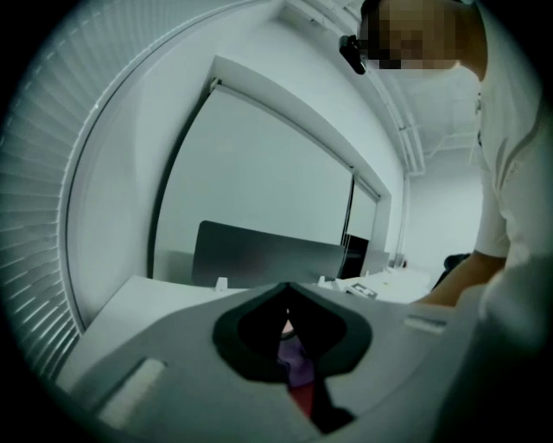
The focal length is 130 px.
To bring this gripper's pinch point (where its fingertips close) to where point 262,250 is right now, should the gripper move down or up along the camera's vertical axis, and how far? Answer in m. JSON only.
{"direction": "down", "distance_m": 0.066}

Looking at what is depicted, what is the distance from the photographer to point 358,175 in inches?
49.46

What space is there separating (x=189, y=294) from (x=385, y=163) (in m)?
2.203

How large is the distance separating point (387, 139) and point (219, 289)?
263.1cm

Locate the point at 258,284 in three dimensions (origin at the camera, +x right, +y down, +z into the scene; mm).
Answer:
(-86, 265, 503)

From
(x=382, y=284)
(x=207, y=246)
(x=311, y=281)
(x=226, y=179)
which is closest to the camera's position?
(x=207, y=246)

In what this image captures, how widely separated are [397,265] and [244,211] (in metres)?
2.704

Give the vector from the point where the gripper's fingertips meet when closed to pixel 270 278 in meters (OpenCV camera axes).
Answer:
(-0.046, 0.197, 0.422)

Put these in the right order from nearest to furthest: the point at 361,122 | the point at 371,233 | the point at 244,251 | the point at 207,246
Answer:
the point at 207,246 → the point at 244,251 → the point at 361,122 → the point at 371,233

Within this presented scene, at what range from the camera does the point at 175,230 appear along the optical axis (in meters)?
0.475

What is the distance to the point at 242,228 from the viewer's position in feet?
1.489

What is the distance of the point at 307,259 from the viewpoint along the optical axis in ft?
2.077

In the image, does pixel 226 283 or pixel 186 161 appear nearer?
pixel 226 283

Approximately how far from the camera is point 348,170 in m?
1.140

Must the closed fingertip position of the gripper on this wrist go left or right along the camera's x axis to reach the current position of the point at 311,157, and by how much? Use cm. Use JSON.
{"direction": "right", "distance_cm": 22.0}

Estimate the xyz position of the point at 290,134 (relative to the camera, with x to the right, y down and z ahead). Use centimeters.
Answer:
(7.3, -56.4, 76.8)

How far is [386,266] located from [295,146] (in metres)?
1.700

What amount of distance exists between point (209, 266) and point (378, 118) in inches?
100.41

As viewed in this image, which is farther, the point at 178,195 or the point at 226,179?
the point at 226,179

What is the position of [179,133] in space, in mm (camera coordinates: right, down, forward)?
(-474, -409, 459)

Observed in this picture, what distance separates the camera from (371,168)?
1095mm

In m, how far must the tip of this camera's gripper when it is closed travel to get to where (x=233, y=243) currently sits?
0.371

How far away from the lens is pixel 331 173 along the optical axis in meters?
0.992

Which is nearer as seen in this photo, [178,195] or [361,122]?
[178,195]

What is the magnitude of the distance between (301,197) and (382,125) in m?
1.967

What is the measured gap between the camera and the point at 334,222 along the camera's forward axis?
3.409 feet

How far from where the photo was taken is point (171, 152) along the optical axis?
46.5 cm
